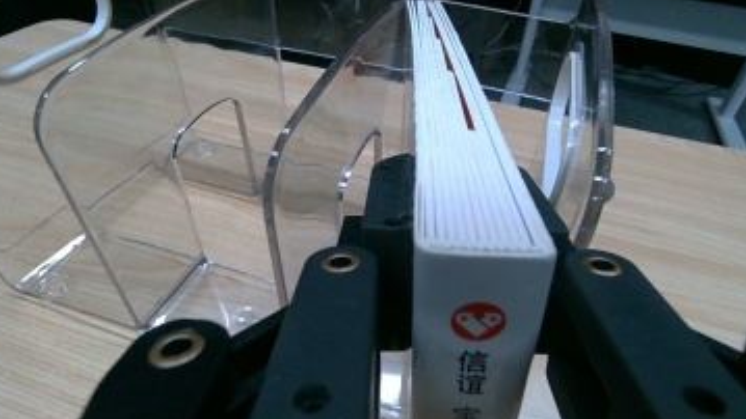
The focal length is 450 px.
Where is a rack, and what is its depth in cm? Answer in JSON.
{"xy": [154, 171], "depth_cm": 19.2}
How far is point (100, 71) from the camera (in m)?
0.158
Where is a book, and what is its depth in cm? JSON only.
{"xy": [478, 231], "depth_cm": 6.5}
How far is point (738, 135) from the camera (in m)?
1.481
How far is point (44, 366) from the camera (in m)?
0.199
